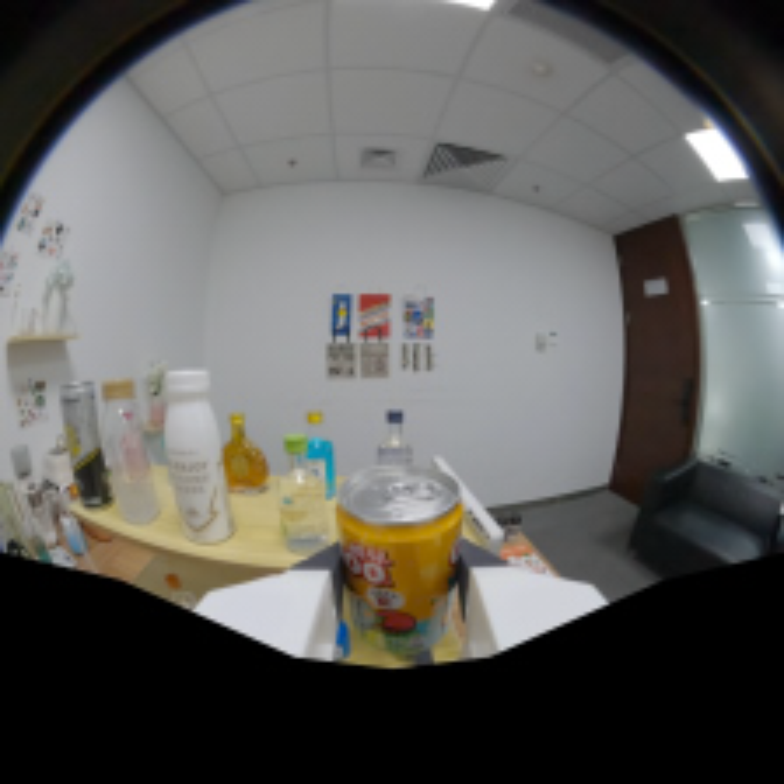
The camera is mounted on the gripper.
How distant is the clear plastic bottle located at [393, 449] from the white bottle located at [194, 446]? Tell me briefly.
approx 20.0 cm
